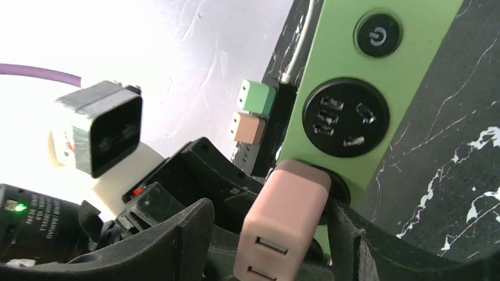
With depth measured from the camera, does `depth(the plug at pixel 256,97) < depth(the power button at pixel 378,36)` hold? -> No.
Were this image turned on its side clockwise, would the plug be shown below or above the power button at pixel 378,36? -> Above.
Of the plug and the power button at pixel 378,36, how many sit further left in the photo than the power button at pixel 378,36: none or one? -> One.
